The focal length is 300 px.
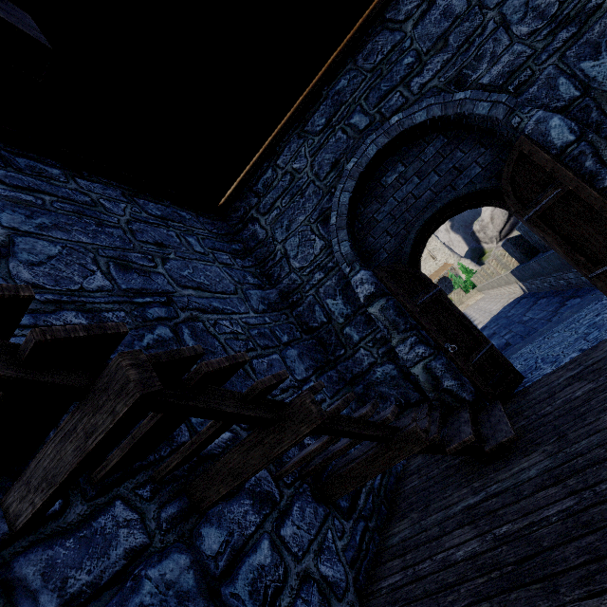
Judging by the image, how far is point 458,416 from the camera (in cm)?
400

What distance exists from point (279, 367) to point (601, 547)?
10.8 ft

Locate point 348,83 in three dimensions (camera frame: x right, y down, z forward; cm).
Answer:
(79, -383, 529)

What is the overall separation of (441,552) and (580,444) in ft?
4.79

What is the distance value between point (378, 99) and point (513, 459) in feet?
17.8

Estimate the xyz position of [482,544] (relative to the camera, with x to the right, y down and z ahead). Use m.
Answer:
(1.35, 1.82, 2.29)

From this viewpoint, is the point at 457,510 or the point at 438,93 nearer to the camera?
the point at 457,510

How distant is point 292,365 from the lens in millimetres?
4559

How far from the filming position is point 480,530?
2.43m

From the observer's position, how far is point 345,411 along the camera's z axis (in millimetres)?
4762

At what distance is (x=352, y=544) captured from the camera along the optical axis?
3035 millimetres

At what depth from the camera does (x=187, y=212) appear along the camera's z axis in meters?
5.58

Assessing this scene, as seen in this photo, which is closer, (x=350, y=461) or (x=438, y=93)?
(x=350, y=461)

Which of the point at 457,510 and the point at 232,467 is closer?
the point at 232,467

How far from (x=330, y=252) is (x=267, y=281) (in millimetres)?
1325

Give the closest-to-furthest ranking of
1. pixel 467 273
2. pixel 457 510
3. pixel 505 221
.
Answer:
pixel 457 510, pixel 467 273, pixel 505 221

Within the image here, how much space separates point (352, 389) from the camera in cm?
520

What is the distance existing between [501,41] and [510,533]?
5938 millimetres

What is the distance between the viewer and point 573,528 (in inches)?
74.9

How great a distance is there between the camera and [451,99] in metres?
4.51

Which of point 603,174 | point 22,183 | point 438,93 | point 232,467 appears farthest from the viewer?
point 438,93

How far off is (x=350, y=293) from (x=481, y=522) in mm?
3510

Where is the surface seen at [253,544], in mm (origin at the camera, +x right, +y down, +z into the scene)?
(-385, 1864, 2344)
